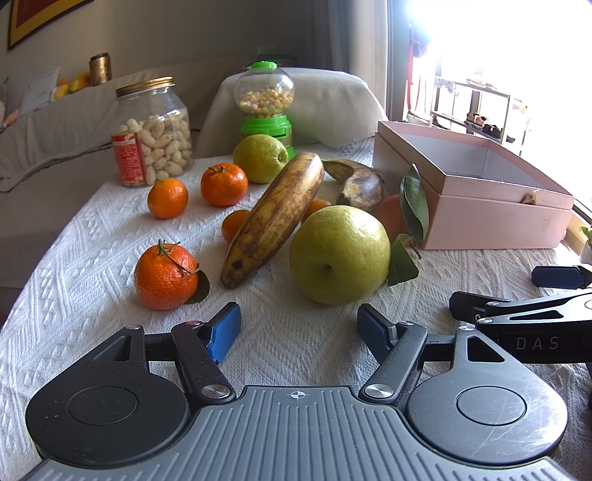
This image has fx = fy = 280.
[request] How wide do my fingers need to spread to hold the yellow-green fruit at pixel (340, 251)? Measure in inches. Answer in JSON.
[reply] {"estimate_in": 2.3}
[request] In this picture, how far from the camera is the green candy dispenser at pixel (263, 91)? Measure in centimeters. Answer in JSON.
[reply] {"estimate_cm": 34.0}
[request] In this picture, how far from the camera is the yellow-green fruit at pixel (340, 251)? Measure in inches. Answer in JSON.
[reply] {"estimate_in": 5.5}
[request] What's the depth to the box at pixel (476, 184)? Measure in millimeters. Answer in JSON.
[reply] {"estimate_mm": 178}
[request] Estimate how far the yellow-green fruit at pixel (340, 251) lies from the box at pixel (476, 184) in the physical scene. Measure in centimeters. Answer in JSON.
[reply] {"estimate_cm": 13.3}
